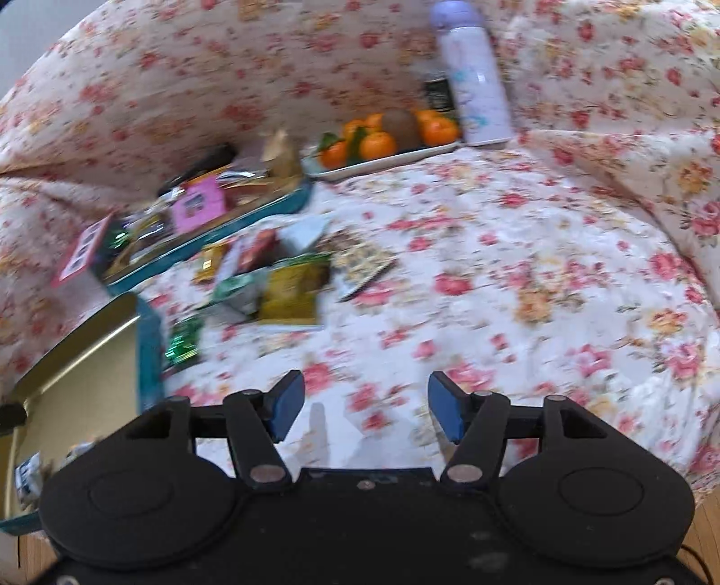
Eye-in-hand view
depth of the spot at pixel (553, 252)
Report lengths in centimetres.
It's 21.7 cm away.
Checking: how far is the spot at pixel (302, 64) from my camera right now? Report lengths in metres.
Looks like 0.364 m.
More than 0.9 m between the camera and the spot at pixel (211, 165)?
nope
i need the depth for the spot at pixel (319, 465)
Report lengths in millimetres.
Approximately 162 mm.
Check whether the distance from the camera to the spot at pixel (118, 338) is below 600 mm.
yep
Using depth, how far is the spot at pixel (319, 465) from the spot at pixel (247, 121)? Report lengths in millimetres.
About 459 mm, straight-line.
